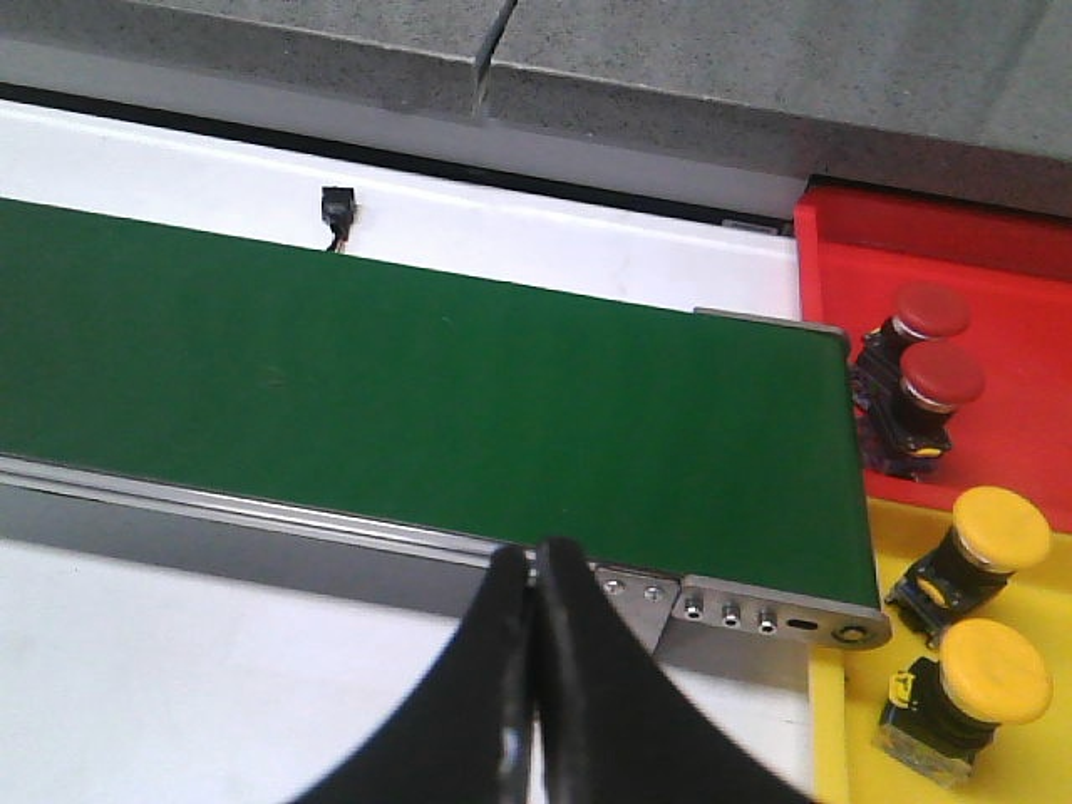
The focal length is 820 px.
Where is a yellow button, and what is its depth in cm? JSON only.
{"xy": [995, 677], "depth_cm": 29.0}
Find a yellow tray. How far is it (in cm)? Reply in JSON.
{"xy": [1025, 766], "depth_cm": 34.5}
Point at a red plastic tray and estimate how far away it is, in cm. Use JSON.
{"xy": [865, 242], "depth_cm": 56.1}
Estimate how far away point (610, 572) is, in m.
0.32
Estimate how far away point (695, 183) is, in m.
0.56
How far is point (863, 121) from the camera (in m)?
0.50
